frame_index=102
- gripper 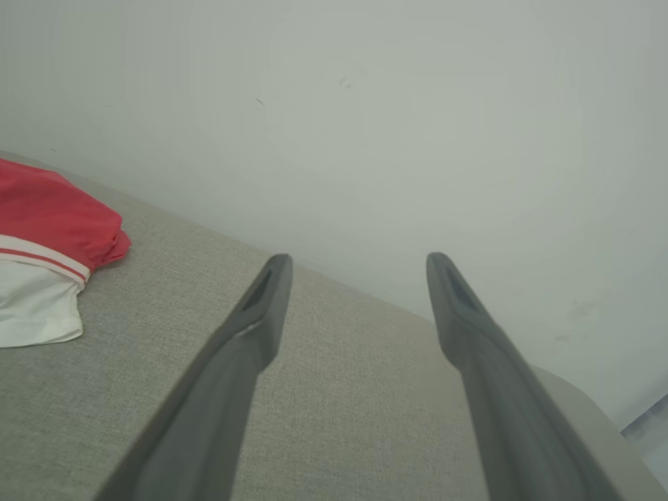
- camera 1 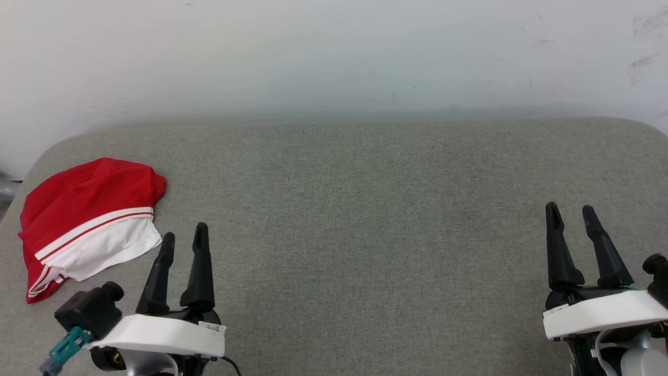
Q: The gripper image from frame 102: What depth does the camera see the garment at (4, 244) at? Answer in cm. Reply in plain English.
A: The garment at (4, 244) appears at a camera distance of 23.9 cm.
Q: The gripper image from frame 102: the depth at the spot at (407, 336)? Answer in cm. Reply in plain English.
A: The z-distance from the camera to the spot at (407, 336) is 46.8 cm.
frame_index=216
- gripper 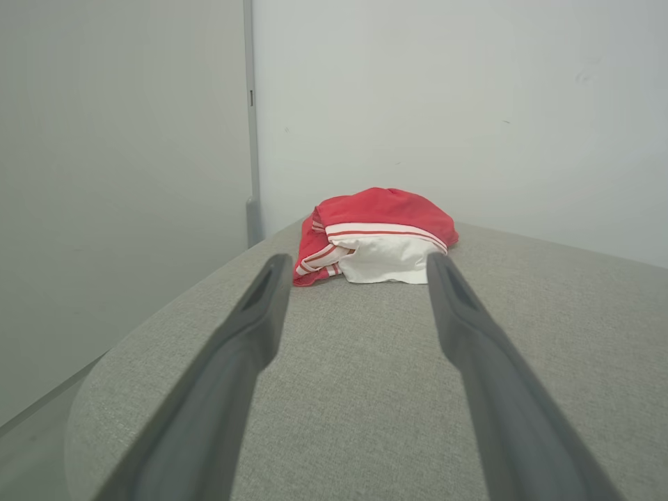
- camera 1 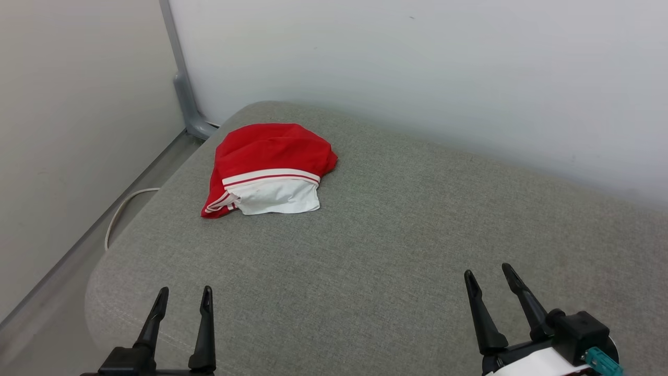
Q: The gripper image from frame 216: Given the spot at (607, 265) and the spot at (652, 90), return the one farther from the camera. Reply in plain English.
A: Comparing the spot at (607, 265) with the spot at (652, 90), the object at greater depth is the spot at (652, 90).
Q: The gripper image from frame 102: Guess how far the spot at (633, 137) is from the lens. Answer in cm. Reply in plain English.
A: The distance between the camera and the spot at (633, 137) comes out to 57.8 cm.
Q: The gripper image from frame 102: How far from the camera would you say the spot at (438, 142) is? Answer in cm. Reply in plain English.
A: Measured from the camera, the spot at (438, 142) is 58.0 cm away.
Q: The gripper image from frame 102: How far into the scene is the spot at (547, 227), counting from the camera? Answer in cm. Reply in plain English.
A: The z-distance from the camera to the spot at (547, 227) is 65.7 cm.
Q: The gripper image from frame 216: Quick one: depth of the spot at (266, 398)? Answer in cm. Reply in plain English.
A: The spot at (266, 398) sits 26.3 cm from the camera.
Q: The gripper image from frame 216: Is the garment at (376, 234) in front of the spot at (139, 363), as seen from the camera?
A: No.
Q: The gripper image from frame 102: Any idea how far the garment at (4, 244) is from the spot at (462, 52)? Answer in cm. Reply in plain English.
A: The real-world distance between the garment at (4, 244) and the spot at (462, 52) is approximately 60.2 cm.
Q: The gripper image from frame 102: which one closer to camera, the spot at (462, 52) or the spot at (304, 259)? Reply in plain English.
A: In the comparison between the spot at (462, 52) and the spot at (304, 259), the closer to the camera is the spot at (462, 52).
